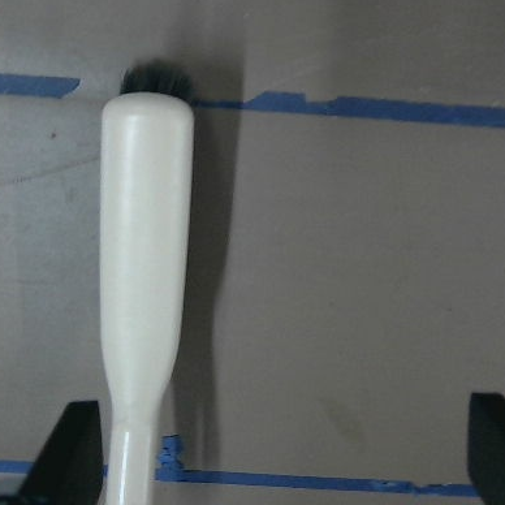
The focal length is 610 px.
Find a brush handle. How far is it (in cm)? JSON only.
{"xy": [147, 126], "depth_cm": 28.5}
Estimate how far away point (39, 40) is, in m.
0.328
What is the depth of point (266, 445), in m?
0.422
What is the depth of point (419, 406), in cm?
41.0
